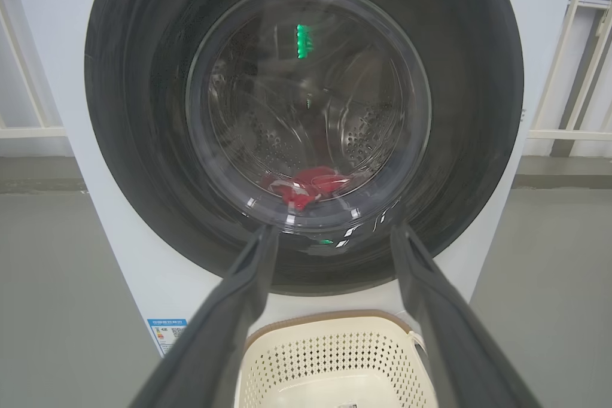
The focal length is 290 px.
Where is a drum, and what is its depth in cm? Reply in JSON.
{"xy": [313, 129], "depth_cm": 44.2}
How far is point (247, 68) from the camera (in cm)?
37.5
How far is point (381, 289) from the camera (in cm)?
52.0
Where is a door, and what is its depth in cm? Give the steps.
Position in the image: (130, 127)
Edges: (96, 136), (514, 136)
Size in the image = 514 - 96 = 418 px
Actual size ≈ 48.5 cm
Distance from the camera = focal length * actual size / size in the image = 290 * 48.5 / 418 = 33.6 cm
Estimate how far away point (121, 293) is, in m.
0.75
